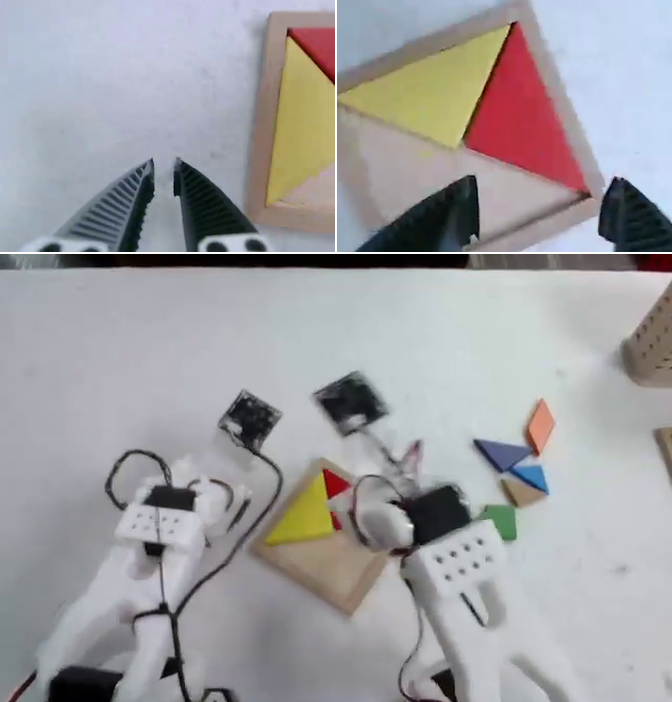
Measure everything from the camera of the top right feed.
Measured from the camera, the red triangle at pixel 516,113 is 9 inches away.
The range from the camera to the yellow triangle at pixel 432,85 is 9 inches.
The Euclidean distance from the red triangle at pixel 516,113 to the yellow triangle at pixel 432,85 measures 2 inches.
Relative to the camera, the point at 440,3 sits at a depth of 9 inches.
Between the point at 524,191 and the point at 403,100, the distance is 3 inches.
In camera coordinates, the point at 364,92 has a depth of 9 inches.
